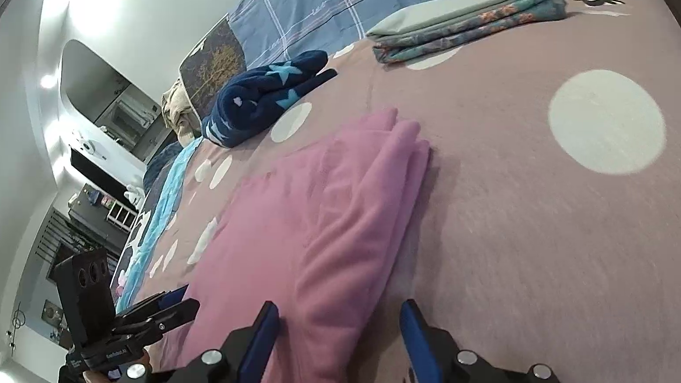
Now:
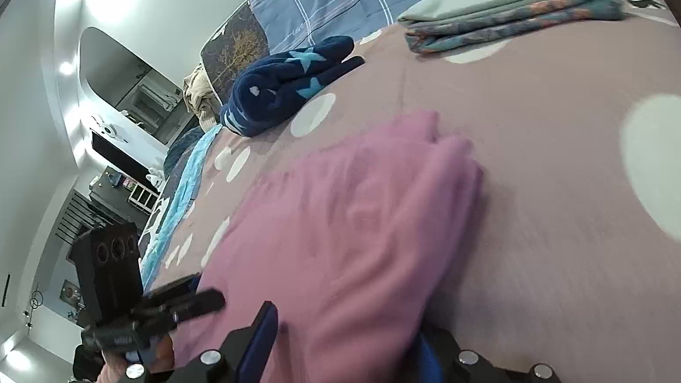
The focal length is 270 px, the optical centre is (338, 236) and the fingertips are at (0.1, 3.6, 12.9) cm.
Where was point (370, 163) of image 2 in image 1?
[342, 152]
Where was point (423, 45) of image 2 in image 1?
[388, 56]
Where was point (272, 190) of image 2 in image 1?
[255, 188]
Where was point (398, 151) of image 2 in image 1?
[363, 140]
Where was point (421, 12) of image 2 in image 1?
[387, 28]
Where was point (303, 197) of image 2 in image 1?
[285, 188]
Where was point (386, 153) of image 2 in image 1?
[354, 142]
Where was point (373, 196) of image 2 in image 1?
[344, 177]
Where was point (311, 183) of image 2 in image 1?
[291, 176]
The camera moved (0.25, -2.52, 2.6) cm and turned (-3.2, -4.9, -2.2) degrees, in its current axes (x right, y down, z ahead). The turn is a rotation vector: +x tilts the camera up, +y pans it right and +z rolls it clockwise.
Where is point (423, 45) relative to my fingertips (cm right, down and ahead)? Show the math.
Same point in image 1: (388, 56)
Lens distortion: too large to triangulate
Depth ≈ 18.1 cm
Right of the camera ≈ 7.4 cm
Down from the camera ≈ -16.5 cm
From the fingertips = (right, down, depth) - fingertips = (7.4, -16.5, 18.1) - (0.1, 3.6, 12.9) = (7.3, -20.1, 5.2) cm
Is that point where the fingertips would close? no
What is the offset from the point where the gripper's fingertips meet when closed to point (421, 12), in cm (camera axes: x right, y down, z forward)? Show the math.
Same point in image 1: (387, 28)
Lens distortion: too large to triangulate
Depth ≈ 16.9 cm
Right of the camera ≈ 7.4 cm
Down from the camera ≈ -19.8 cm
From the fingertips = (right, down, depth) - fingertips = (7.4, -19.8, 16.9) - (0.1, 3.6, 12.9) = (7.3, -23.4, 4.0) cm
Is that point where the fingertips would close? no
